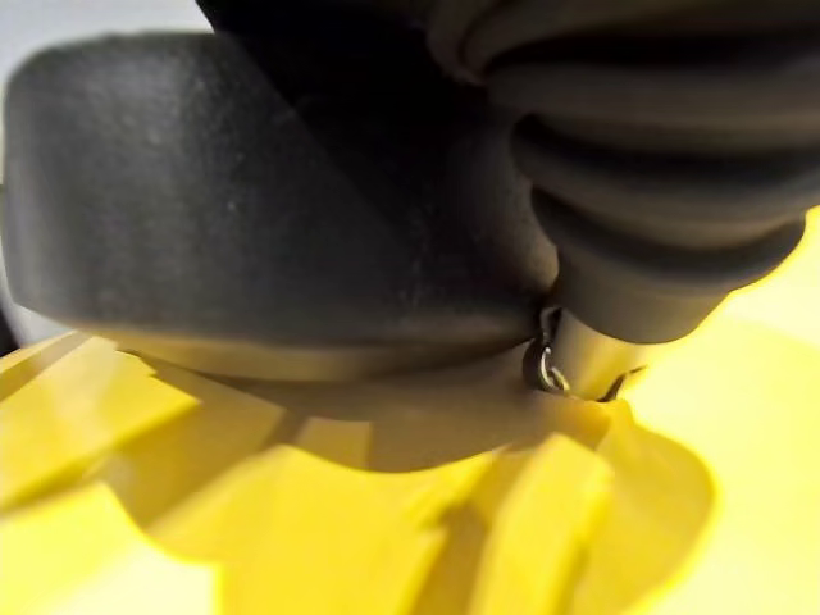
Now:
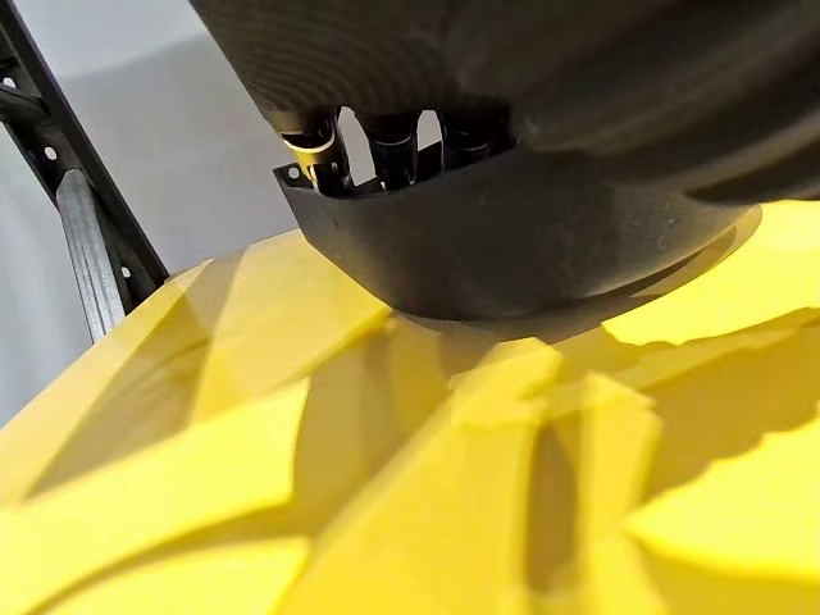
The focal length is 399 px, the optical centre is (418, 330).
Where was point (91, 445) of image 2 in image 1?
out of view
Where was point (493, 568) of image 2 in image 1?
out of view
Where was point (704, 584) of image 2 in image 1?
out of view
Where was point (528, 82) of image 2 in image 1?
on the gripper
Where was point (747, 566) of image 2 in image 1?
out of view
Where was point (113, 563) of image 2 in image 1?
out of view
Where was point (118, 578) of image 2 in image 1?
out of view
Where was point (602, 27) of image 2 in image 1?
on the gripper
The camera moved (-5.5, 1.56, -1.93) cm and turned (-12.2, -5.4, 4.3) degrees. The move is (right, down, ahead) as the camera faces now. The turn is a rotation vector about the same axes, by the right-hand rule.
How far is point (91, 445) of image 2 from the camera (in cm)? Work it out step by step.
Same point in image 1: out of view, so can't triangulate
Depth by eye: about 12.0 cm
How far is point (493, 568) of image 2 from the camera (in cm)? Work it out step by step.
Same point in image 1: out of view, so can't triangulate
Depth by eye: about 6.1 cm
